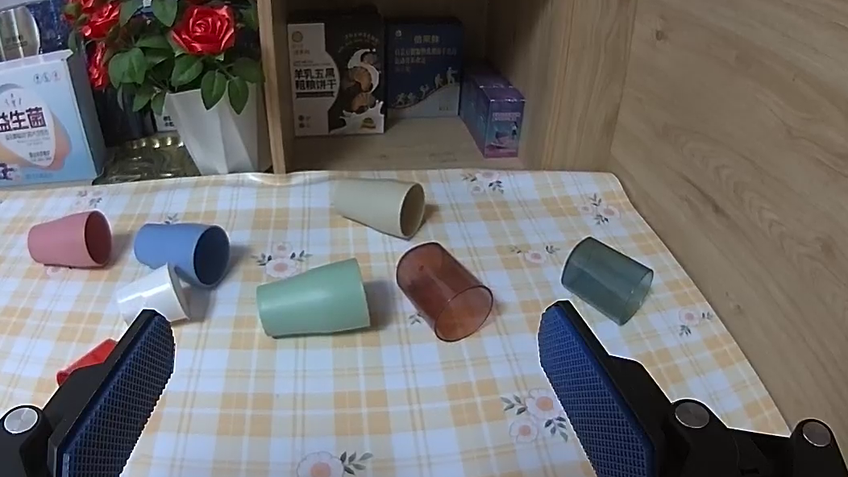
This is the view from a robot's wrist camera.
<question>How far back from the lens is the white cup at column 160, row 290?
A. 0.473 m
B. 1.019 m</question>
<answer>A.</answer>
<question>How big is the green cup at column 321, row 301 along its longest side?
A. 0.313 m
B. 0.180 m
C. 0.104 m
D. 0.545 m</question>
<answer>C.</answer>
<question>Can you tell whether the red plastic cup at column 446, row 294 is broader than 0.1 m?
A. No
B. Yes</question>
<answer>A.</answer>
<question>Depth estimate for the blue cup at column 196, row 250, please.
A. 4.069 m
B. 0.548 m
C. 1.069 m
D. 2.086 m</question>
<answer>B.</answer>
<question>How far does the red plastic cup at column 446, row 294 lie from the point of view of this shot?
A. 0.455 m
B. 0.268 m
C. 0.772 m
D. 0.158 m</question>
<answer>A.</answer>
